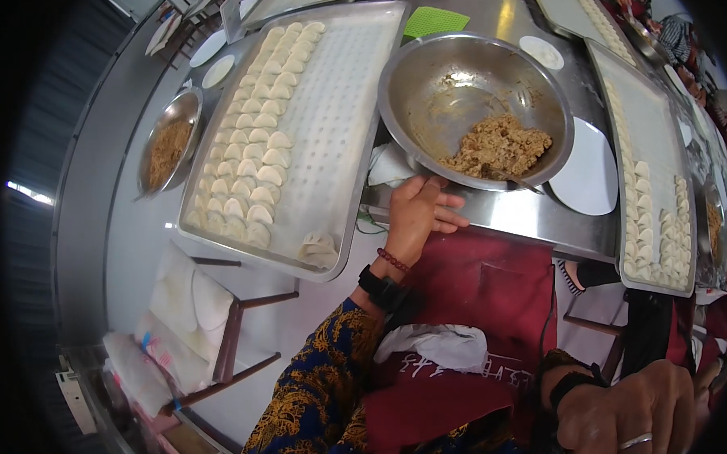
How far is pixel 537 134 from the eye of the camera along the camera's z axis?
278mm

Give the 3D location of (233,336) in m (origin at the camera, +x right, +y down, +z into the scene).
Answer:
(-0.390, 0.317, 0.605)

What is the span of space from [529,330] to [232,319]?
2.303 ft

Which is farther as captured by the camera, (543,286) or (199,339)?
(199,339)

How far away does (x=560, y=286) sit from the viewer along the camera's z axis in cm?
73.0

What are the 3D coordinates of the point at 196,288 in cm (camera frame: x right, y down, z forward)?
(-46.9, 16.8, 55.9)

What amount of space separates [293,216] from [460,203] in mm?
249

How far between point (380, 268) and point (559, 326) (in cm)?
102.4

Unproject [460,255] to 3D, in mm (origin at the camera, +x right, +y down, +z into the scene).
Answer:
(181, 53, 435)

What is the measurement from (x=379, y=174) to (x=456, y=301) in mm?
226

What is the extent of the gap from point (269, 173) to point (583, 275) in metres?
1.095

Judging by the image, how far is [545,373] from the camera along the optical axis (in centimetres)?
19.6

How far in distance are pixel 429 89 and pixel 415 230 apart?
265mm

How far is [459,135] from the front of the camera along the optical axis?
0.353m

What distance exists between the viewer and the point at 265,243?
36.6 cm

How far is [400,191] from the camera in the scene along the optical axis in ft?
1.008

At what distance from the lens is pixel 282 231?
368mm

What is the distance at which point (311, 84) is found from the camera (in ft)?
1.399

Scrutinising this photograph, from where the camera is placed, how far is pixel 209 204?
15.96 inches
